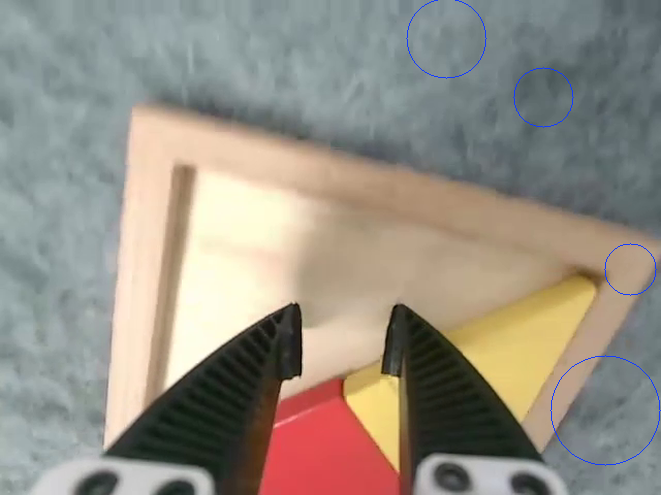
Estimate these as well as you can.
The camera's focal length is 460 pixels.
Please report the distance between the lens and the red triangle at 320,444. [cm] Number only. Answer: 14
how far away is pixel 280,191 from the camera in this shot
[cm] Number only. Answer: 11
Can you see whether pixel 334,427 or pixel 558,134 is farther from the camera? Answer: pixel 334,427
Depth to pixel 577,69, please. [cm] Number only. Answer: 10
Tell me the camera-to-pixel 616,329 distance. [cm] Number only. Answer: 12
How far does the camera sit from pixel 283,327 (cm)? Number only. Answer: 11
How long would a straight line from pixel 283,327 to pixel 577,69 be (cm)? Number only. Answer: 9
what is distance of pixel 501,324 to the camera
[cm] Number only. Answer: 12
